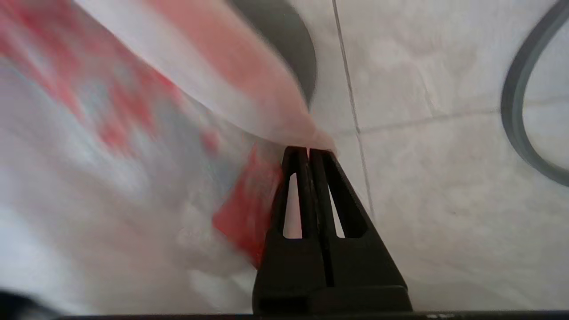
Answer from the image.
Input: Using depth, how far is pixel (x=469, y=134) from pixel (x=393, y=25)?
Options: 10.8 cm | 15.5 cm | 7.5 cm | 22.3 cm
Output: 15.5 cm
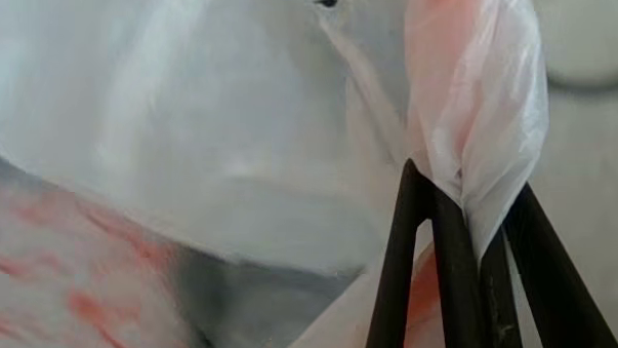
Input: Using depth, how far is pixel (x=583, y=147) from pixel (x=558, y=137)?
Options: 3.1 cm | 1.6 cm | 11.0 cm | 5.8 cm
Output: 3.1 cm
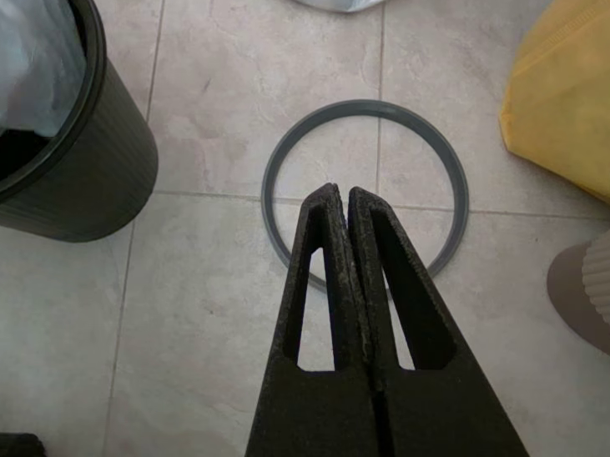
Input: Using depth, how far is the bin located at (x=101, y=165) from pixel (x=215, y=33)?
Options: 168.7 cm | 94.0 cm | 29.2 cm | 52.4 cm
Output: 29.2 cm
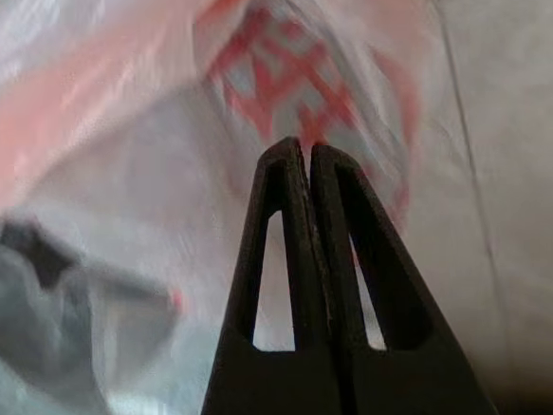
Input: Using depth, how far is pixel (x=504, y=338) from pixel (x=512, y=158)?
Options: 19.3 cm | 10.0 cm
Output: 19.3 cm
